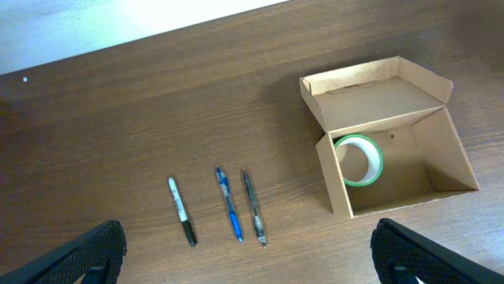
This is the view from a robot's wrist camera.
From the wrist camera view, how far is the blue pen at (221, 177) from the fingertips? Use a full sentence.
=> The blue pen at (221, 177) sits 0.406 m from the gripper's fingertips.
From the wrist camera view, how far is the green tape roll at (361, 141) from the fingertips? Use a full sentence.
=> The green tape roll at (361, 141) sits 0.406 m from the gripper's fingertips.
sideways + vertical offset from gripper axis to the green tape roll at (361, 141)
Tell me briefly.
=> Go 0.190 m right and 0.125 m down.
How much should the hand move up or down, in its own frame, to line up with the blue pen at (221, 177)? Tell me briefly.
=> The gripper should go 0.205 m down.
